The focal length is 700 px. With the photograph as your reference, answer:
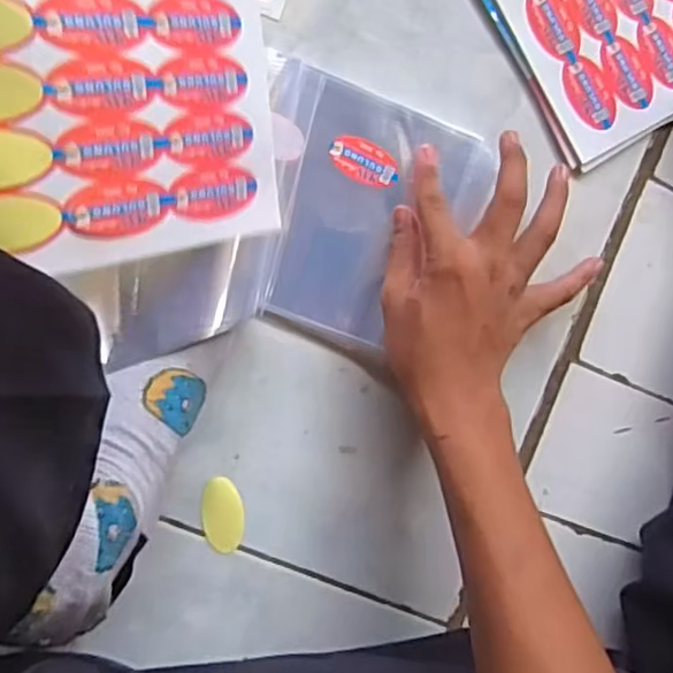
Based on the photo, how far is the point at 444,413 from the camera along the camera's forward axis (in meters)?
0.393

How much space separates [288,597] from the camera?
486 millimetres

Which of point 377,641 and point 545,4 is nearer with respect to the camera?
point 545,4

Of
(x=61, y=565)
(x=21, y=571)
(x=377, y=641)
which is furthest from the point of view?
(x=377, y=641)

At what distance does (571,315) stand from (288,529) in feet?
0.764

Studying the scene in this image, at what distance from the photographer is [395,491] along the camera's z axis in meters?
0.481

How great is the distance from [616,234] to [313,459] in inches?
9.97

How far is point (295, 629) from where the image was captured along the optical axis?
48.7 centimetres

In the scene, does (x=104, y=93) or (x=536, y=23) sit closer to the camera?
(x=104, y=93)

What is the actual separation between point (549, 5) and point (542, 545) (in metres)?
0.333

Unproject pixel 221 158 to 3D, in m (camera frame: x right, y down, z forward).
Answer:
(-0.063, -0.100, 0.386)

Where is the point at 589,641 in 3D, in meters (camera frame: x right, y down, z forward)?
(0.127, 0.149, 0.363)

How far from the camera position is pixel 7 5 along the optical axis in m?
0.305

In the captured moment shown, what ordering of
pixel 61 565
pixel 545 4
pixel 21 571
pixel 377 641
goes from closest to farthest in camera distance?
pixel 21 571 → pixel 61 565 → pixel 545 4 → pixel 377 641

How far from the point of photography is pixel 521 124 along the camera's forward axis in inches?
17.47

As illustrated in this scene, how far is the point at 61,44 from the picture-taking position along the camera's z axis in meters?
0.321

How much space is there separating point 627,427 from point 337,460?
7.82 inches

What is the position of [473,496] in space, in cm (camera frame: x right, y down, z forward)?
(7.3, 8.2, 37.9)

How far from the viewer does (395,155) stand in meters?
0.443

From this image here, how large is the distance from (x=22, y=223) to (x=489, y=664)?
0.312m

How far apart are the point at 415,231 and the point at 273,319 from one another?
107 mm

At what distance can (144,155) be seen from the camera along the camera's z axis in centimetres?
36.0

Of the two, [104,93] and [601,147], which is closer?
[104,93]
